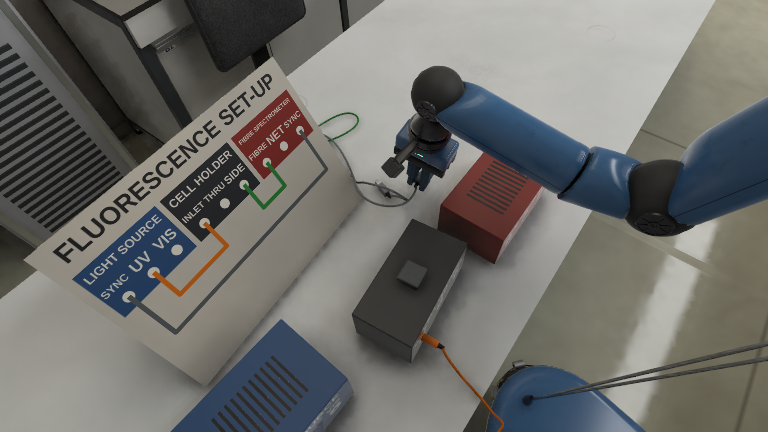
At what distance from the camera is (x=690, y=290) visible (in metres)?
1.653

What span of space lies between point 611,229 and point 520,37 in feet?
3.521

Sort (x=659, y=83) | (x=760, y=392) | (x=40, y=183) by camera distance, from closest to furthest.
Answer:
1. (x=659, y=83)
2. (x=760, y=392)
3. (x=40, y=183)

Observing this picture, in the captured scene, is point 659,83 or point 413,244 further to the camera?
point 659,83

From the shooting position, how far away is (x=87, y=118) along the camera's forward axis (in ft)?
5.436

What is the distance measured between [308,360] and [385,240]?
27.6cm

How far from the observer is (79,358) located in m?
0.682

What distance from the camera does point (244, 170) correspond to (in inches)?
25.69

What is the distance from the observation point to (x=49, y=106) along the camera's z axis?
153.0 centimetres

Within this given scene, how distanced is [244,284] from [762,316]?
1.884 m

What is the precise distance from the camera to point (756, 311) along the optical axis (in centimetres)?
159.9

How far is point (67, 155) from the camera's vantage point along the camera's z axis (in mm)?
1664

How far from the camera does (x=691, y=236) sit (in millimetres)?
1782

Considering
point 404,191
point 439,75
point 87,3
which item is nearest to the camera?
point 439,75

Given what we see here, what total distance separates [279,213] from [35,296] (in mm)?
460

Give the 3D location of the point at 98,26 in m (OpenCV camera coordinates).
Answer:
(-0.956, -0.634, 1.431)

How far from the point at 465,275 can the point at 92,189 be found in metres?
1.765

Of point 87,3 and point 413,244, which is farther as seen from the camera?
point 87,3

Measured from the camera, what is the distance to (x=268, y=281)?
2.308 ft

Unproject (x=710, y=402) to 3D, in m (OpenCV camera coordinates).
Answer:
(1.095, 0.626, 1.434)

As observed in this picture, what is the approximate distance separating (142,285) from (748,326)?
196.3 centimetres

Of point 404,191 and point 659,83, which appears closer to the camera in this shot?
point 404,191

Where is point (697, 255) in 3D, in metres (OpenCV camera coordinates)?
(1.271, 0.160, 1.733)
